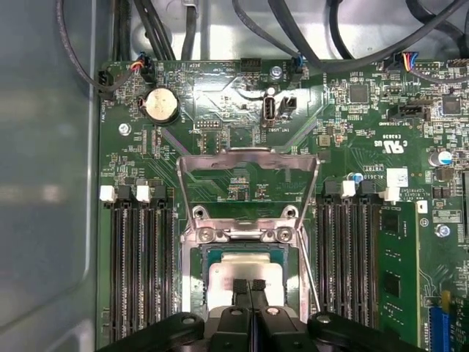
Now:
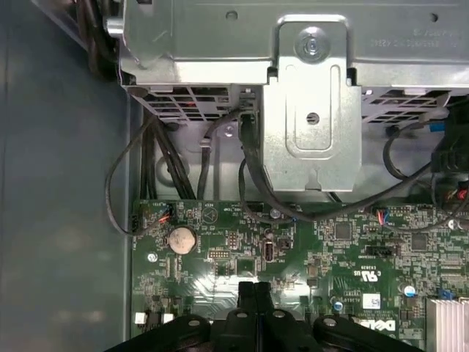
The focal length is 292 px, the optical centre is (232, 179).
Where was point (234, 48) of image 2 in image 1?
out of view
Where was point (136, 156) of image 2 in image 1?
[107, 18]
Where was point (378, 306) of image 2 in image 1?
[406, 184]
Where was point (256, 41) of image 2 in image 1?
out of view
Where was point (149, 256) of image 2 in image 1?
[121, 126]
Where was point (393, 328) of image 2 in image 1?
[425, 210]
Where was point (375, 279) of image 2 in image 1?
[401, 151]
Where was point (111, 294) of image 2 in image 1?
[68, 153]
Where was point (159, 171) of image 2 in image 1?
[135, 38]
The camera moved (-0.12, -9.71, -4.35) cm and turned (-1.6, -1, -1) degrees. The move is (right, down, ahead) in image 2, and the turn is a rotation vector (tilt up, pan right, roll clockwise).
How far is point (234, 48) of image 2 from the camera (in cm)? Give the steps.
Match in image 1: out of view, so can't triangulate
Depth by eye ≈ 14.4 cm
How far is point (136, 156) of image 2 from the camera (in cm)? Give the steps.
Match in image 1: (107, 18)
Lens distortion: small
With the camera's turn undone = (107, 18) rotated by (1.6, 1, 1) degrees = (114, 6)
Disparity in y = 6 - 156 = -150 px
Pixels from centre = 6 - 179 = -173 px
Depth = (focal length * move down - pixels from centre * move ahead) / disparity = (292 * (-9.71) - (-173) * (-4.35)) / (-150) = (-2835.32 - 752.55) / (-150) = -3587.87 / (-150) = 23.9 cm
